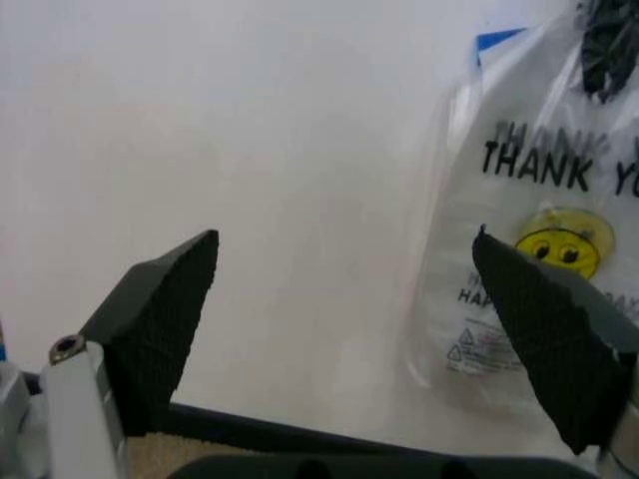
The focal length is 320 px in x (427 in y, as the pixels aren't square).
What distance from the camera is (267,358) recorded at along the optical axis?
20.17 inches

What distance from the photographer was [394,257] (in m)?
0.458

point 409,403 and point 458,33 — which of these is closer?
point 458,33

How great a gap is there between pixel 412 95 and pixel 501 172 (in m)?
0.129

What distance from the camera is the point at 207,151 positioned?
16.74 inches

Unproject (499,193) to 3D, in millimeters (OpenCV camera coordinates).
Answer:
(223, -45, 399)

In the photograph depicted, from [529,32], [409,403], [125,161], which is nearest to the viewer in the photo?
[529,32]

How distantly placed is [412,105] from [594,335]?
1.181 feet

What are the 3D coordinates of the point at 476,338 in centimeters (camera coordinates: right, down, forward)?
(21.2, 9.8, 43.5)

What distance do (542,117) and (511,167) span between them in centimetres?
5.2

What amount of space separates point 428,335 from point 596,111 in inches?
10.88

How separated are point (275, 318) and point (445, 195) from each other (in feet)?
0.902

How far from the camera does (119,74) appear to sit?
402 millimetres

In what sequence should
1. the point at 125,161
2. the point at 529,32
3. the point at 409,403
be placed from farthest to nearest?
the point at 409,403 > the point at 125,161 > the point at 529,32

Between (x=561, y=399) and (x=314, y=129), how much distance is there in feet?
1.191

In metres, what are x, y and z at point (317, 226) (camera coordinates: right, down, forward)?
(-0.003, -0.016, 0.449)

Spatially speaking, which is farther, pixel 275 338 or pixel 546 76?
pixel 275 338

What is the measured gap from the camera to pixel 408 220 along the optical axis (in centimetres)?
44.3

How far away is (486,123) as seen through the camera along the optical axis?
0.373 meters

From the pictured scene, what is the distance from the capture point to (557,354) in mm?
86

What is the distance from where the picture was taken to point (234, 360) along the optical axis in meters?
0.515

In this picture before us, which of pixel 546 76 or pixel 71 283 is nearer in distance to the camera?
pixel 546 76

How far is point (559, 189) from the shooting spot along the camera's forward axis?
1.271 feet
